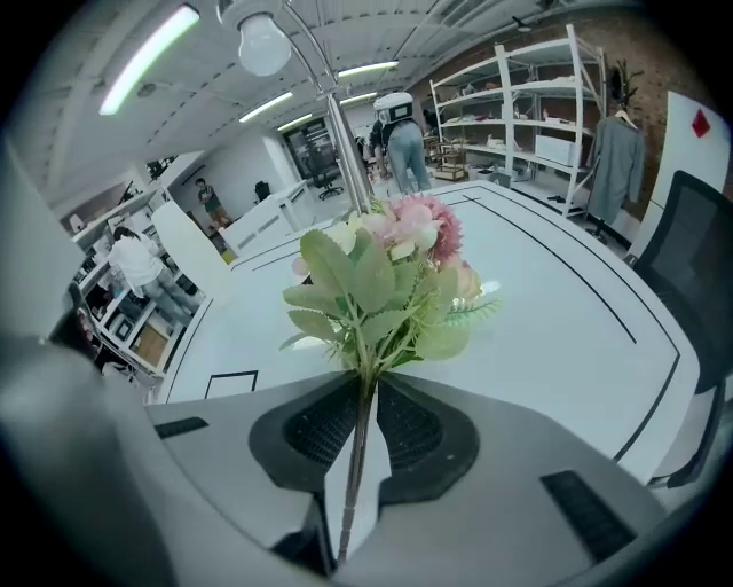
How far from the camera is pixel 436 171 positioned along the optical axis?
111.18 inches

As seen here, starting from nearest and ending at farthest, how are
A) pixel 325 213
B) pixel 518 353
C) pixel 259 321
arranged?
pixel 518 353 < pixel 259 321 < pixel 325 213

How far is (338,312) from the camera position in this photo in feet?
0.38

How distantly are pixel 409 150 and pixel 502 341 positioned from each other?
185.8 centimetres

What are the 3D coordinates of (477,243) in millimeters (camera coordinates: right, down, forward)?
(147, -60, 212)

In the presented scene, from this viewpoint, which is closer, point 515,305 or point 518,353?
point 518,353

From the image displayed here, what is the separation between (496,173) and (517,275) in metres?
2.67

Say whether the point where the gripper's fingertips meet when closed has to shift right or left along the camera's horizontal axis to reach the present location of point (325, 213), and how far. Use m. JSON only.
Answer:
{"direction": "left", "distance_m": 0.806}

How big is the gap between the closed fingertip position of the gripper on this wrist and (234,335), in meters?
0.23

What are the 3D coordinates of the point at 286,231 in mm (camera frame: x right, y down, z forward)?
(-501, -345, 972)

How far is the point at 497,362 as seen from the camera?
0.11 meters

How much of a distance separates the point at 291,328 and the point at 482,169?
10.746 ft

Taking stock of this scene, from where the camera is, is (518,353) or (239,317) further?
(239,317)

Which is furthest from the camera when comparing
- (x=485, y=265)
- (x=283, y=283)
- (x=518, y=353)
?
(x=283, y=283)

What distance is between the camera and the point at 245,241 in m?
0.77

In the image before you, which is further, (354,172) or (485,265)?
(354,172)

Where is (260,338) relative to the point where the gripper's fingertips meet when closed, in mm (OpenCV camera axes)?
(-133, 13, 91)

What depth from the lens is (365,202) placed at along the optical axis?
29.3 cm

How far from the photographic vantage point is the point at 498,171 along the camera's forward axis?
1759mm

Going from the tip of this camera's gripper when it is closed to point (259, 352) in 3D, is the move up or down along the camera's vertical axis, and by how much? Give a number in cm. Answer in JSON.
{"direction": "down", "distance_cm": 2.5}

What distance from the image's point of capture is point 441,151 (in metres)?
2.89

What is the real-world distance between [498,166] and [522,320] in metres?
3.22

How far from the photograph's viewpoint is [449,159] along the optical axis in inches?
102.59

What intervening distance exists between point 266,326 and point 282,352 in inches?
2.39

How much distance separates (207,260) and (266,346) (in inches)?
7.89

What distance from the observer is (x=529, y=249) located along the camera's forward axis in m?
0.17

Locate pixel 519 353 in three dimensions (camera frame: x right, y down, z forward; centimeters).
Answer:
(12.0, 5.3, 10.8)
